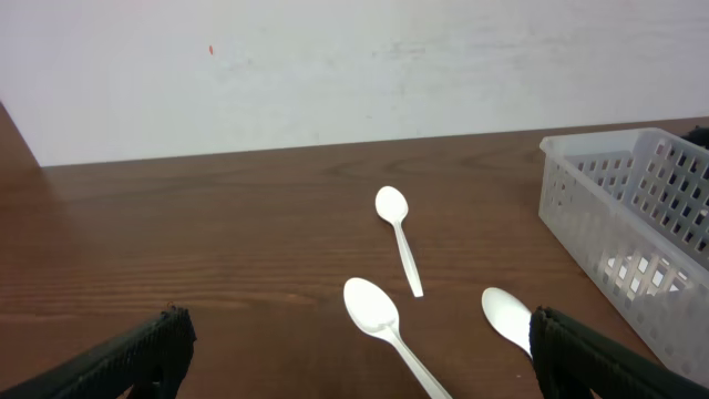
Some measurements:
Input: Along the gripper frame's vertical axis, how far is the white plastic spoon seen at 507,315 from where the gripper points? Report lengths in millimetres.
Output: 137 mm down
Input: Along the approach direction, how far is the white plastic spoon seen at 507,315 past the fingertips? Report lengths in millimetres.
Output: 147 mm
